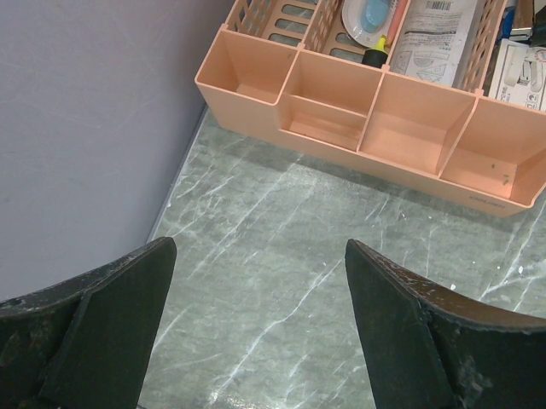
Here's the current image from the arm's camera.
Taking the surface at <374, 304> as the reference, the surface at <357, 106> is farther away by 24.5 cm.
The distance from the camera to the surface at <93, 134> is 26.9 cm.
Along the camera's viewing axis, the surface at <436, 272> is 32.8 cm out.
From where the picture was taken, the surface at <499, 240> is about 33.0 cm away.
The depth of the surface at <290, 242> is 35.1 cm.
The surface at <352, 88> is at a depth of 32.1 cm.
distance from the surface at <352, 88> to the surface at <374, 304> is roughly 26.8 cm
